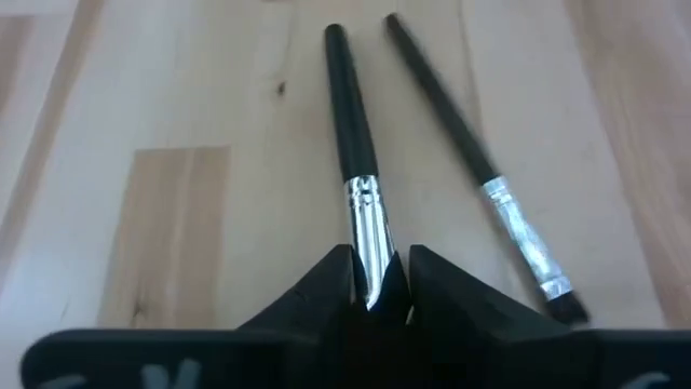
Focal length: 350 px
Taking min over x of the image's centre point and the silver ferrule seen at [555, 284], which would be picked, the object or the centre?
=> The centre.
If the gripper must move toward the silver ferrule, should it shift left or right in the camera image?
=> Right.
